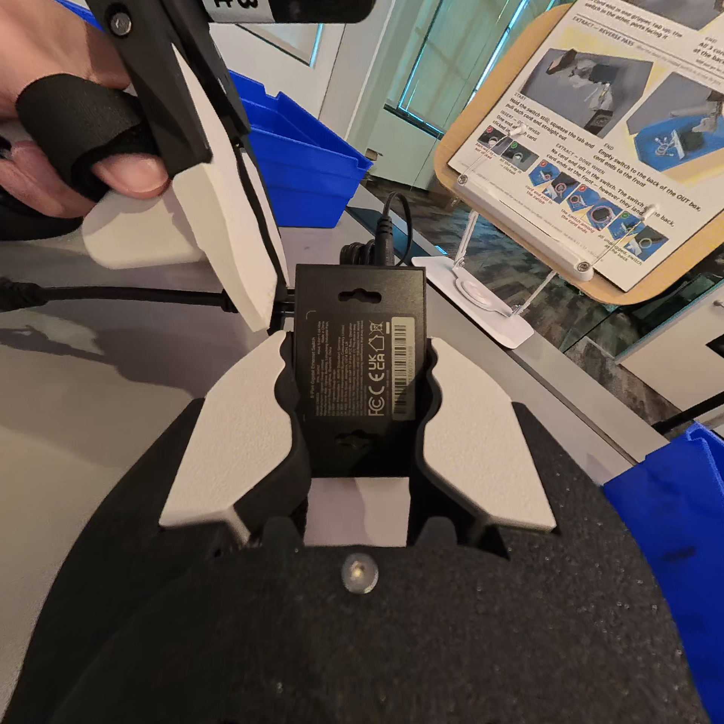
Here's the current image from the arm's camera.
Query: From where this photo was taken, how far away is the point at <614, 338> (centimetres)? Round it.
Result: approx. 399 cm
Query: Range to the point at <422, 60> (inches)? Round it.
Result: approx. 139 in
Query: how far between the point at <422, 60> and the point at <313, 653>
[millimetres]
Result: approx. 5034 mm
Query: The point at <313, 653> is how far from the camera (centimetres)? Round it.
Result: approx. 4 cm
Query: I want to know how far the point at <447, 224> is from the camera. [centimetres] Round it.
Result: approx. 447 cm
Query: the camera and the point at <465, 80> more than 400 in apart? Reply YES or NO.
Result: NO
